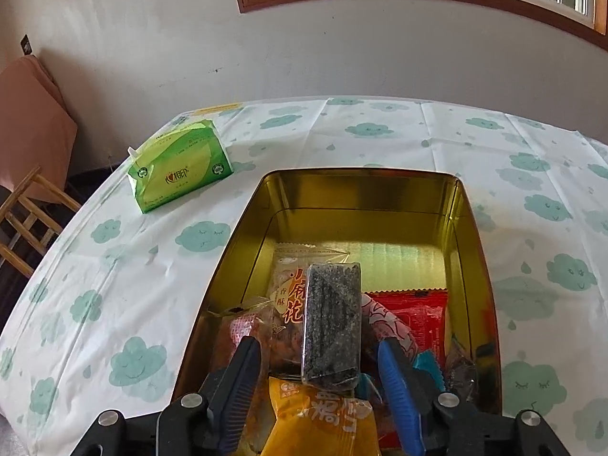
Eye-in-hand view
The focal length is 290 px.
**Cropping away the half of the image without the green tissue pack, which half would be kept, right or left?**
Left.

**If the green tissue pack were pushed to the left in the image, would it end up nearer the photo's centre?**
No.

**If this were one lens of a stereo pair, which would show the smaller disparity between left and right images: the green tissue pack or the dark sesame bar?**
The green tissue pack.

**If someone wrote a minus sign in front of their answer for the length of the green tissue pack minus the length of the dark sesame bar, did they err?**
Yes.

